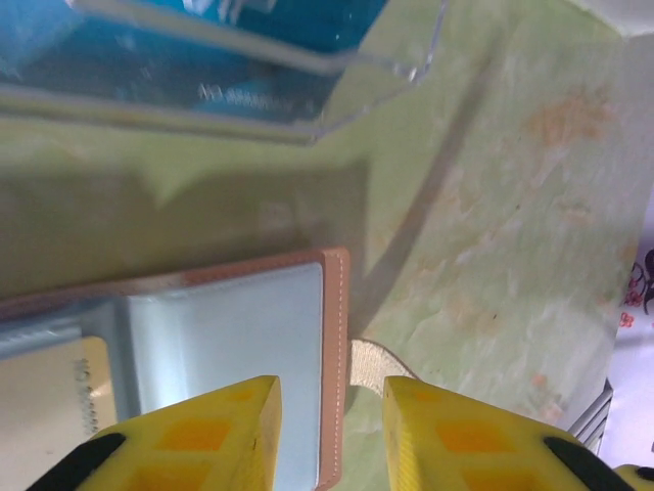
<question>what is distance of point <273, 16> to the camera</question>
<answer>The camera is 88 mm from point <273, 16>.</answer>
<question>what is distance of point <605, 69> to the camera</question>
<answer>The camera is 293 mm from point <605, 69>.</answer>
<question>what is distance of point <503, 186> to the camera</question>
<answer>The camera is 231 mm from point <503, 186>.</answer>
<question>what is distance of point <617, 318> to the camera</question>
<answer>The camera is 492 mm from point <617, 318>.</answer>
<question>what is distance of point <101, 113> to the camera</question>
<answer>The camera is 95 mm from point <101, 113>.</answer>
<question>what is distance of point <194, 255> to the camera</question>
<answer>The camera is 119 mm from point <194, 255>.</answer>
